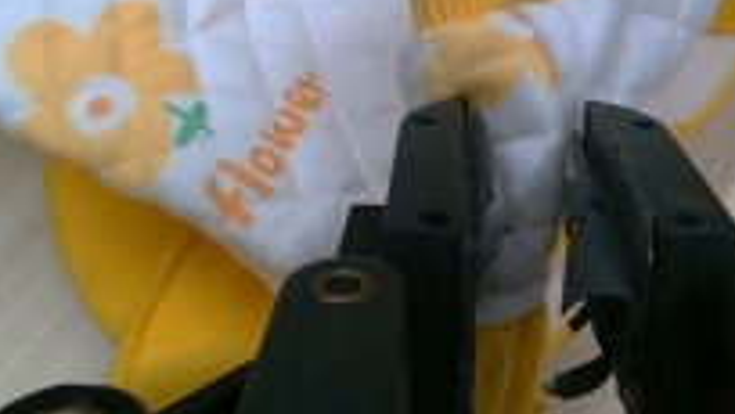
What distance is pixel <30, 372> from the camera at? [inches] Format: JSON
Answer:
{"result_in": 5.8}
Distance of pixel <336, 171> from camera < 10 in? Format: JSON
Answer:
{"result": true}
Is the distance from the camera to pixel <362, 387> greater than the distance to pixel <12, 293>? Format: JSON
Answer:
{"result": false}
